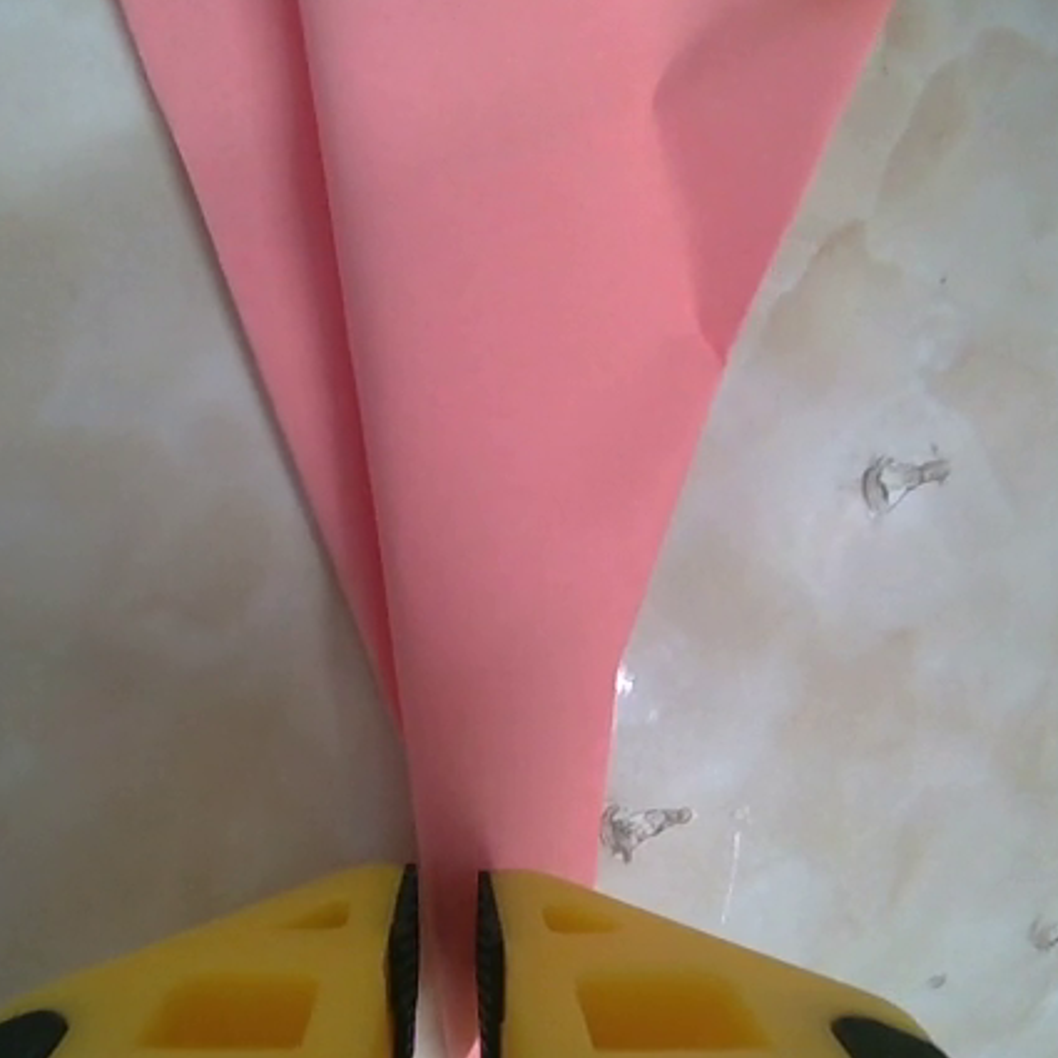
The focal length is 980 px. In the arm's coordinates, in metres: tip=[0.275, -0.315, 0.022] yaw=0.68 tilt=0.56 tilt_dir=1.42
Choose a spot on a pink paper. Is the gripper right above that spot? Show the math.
Pink paper: at (499, 182)
Where the gripper would land: (425, 891)
Offset right in the picture ≈ 0.005 m
Offset up in the picture ≈ 0.070 m
Picture right, in the arm's axes = (cos(yaw), sin(yaw)) = (cos(0.68), sin(0.68)) = (0.778, 0.629)
Picture up, in the arm's axes = (-sin(yaw), cos(yaw)) = (-0.629, 0.778)
Move = offset right · picture right + offset up · picture up = 0.005 · (0.778, 0.629) + 0.070 · (-0.629, 0.778) = (-0.040, 0.058) m
Target = tip + move = (0.275, -0.315) + (-0.040, 0.058) = (0.235, -0.257) m
Distance to move = √((-0.040)² + 0.058²) = 0.070 m
Lined up (within 0.02 m)? 0.070 ≥ 0.02, so no
